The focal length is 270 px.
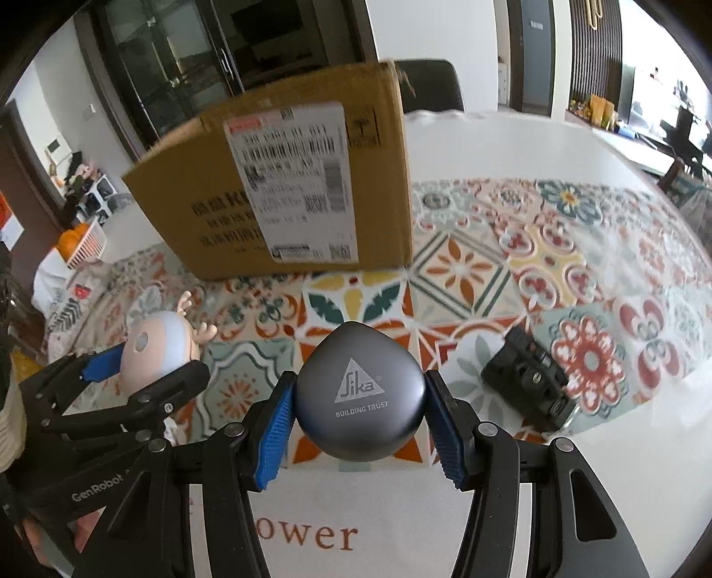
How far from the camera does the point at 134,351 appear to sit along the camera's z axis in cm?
12.1

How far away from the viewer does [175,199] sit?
17.0cm

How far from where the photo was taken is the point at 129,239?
41.4cm

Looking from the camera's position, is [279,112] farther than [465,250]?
No

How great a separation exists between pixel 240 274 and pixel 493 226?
0.25 meters

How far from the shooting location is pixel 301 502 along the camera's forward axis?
0.14m

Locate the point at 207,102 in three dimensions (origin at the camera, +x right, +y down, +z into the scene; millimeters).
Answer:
(-858, -1151, 1042)

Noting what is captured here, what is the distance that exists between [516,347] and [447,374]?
58 mm

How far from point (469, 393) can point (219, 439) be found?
14.9 cm

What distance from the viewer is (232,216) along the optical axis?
18.6 cm

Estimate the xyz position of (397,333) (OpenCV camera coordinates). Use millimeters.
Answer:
(27, 20, 196)

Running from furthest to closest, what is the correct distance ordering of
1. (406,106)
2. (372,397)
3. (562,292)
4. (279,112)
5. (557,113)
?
(557,113) → (406,106) → (562,292) → (279,112) → (372,397)

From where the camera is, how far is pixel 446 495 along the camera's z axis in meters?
0.13

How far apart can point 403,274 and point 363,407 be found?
14.9 centimetres

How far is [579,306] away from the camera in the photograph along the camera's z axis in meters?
0.18

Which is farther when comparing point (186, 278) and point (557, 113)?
point (557, 113)

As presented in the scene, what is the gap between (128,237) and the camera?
0.42m

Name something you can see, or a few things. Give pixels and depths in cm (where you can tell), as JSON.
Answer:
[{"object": "box", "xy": [289, 191], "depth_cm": 16.4}, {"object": "grey drop-shaped Sika case", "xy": [361, 391], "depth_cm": 9.6}, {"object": "white basket", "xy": [87, 245]}, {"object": "black clip-like mount", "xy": [530, 387], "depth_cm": 13.1}]
